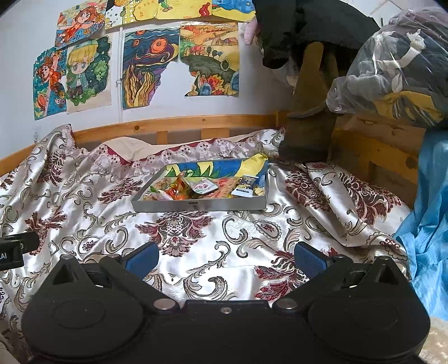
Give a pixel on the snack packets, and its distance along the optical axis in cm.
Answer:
[182,190], 52.9 cm

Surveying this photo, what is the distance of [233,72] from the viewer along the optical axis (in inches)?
32.30

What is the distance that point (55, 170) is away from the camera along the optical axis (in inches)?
22.45

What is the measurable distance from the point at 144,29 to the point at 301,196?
0.935 m

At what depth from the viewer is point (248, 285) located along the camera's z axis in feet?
0.877

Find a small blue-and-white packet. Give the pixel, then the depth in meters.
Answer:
(246, 186), 0.487 meters

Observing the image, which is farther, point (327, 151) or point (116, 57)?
point (116, 57)

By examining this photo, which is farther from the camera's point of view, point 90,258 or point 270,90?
point 270,90

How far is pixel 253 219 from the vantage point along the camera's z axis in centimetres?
47.3

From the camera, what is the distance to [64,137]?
639mm

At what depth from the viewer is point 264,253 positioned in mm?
354

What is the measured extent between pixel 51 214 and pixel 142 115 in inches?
22.79

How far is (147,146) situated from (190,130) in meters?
0.193

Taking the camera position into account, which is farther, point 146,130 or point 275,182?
point 146,130

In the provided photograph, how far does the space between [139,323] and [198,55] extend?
0.969 meters

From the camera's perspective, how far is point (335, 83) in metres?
0.349

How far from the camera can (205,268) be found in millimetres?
324

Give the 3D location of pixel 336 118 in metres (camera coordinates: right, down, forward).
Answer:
(0.298, -0.205, 0.488)

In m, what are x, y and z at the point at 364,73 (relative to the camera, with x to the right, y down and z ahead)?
(0.251, -0.218, 0.273)
